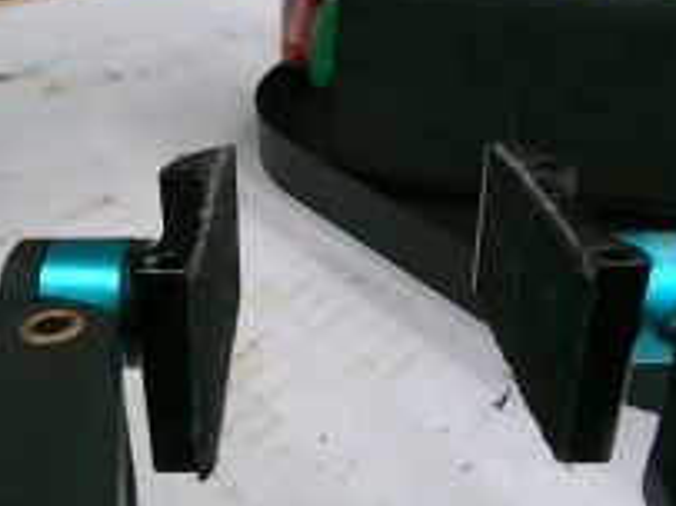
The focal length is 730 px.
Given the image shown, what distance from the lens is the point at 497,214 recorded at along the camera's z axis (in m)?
0.12

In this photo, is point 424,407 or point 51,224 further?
point 51,224

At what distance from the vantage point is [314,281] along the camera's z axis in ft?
0.95

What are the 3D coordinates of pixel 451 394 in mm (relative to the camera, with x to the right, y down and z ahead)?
(37, 47, 243)

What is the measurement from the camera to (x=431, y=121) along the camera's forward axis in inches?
12.87

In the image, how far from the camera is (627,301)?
0.08 m

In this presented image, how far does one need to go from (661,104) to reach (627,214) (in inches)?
1.92

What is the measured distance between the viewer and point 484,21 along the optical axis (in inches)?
12.36

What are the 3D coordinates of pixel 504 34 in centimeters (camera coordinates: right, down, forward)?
(7.1, -9.4, 31.3)

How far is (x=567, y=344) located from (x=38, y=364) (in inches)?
2.34

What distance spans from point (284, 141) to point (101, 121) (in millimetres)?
137

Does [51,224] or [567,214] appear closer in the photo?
[567,214]

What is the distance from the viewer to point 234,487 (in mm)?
212

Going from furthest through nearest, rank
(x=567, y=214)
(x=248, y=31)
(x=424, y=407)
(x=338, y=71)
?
(x=248, y=31) → (x=338, y=71) → (x=424, y=407) → (x=567, y=214)

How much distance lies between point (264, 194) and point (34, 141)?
140 millimetres

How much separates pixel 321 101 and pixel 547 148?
0.15 meters

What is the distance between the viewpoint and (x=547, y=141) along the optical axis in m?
0.32

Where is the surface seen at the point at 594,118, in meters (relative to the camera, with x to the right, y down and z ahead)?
(0.108, -0.057, 0.312)

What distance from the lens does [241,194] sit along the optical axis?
0.34m

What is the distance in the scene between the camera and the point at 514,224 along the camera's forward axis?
10.6 cm

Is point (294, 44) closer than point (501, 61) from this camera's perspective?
No

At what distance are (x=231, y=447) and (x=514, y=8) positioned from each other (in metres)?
0.21

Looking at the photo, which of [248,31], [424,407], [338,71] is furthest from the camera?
[248,31]
